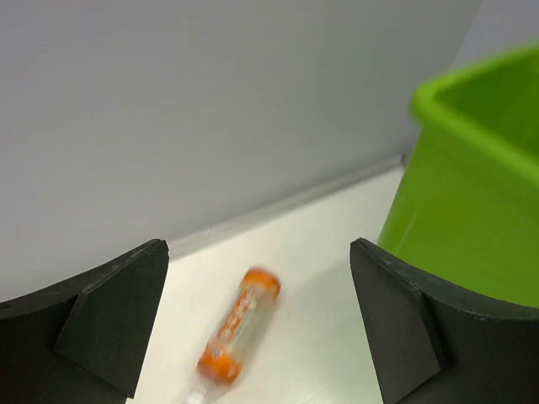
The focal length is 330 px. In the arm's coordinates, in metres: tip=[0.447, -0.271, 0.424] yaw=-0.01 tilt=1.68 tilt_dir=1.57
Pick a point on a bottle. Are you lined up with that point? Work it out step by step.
Bottle: pixel (238, 323)
Going straight down, the gripper lands: below the picture
Gap right in the picture ≈ -0.023 m
Gap up in the picture ≈ 0.137 m
Picture right, in the arm's axes = (cos(yaw), sin(yaw)) = (cos(-0.01), sin(-0.01)) = (1.000, -0.010)
Picture up, in the arm's axes = (-sin(yaw), cos(yaw)) = (0.010, 1.000)
Move = gap right × picture right + gap up × picture up = -0.023 × (1.000, -0.010) + 0.137 × (0.010, 1.000) = (-0.022, 0.137) m
Target = tip + move = (0.447, -0.271) + (-0.022, 0.137) = (0.425, -0.134) m
Distance to move = √((-0.022)² + 0.137²) = 0.139 m
Lined up (within 0.02 m)? 0.139 ≥ 0.02, so no
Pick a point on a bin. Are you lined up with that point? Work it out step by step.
Bin: pixel (471, 194)
Going straight down, the gripper lands: below the picture
Gap right in the picture ≈ 0.197 m
Gap up in the picture ≈ 0.130 m
Picture right, in the arm's axes = (cos(yaw), sin(yaw)) = (cos(-0.01), sin(-0.01)) = (1.000, -0.010)
Picture up, in the arm's axes = (-sin(yaw), cos(yaw)) = (0.010, 1.000)
Move = gap right × picture right + gap up × picture up = 0.197 × (1.000, -0.010) + 0.130 × (0.010, 1.000) = (0.198, 0.128) m
Target = tip + move = (0.447, -0.271) + (0.198, 0.128) = (0.645, -0.143) m
Distance to move = √(0.198² + 0.128²) = 0.236 m
Lined up (within 0.02 m)? 0.236 ≥ 0.02, so no
